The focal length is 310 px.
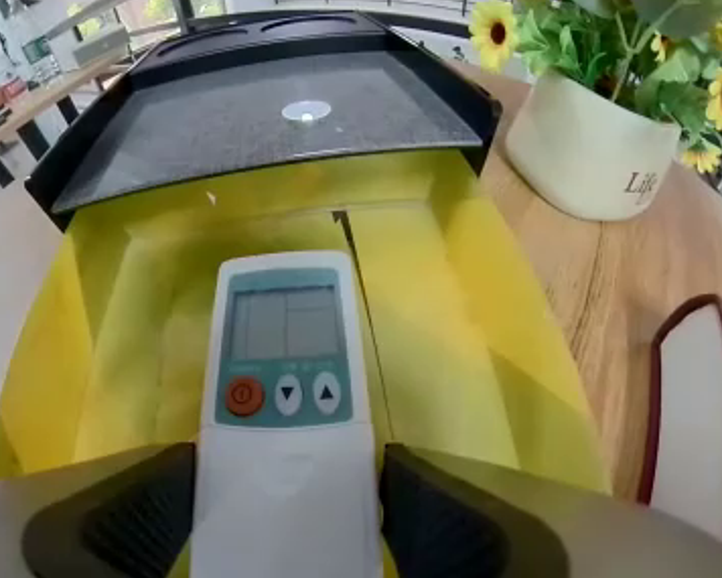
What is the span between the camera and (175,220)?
0.157 m

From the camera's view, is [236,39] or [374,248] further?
[236,39]

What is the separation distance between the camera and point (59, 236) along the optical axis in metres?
0.173

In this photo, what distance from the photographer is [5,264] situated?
0.497 ft

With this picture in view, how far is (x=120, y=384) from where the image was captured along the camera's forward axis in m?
0.113

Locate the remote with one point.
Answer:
[282,467]

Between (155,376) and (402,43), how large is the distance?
0.255 metres

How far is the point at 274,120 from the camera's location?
13.8cm

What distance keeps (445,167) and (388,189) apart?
36 mm

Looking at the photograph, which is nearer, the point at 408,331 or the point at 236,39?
the point at 408,331

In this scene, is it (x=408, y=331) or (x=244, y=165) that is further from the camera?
(x=408, y=331)

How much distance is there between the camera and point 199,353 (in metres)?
0.127

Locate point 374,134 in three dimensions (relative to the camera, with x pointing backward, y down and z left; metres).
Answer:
(-0.131, -0.068, -0.008)

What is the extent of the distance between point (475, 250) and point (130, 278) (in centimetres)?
18.6

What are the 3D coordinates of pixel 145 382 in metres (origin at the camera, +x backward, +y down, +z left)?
(-0.116, 0.044, 0.098)

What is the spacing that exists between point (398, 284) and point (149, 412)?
135 mm

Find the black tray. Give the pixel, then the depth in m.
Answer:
(248, 130), 0.132 m

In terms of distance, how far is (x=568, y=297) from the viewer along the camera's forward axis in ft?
0.562

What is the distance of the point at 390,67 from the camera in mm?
184

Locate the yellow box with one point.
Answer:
(499, 366)
